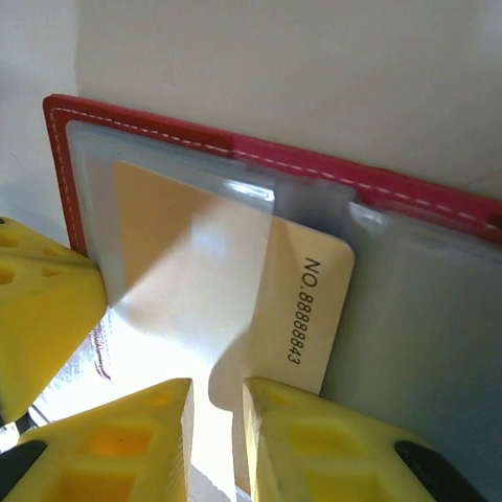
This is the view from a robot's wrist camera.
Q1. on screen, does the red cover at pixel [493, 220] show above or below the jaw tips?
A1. above

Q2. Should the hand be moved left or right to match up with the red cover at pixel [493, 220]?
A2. right

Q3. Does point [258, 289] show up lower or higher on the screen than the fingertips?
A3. higher

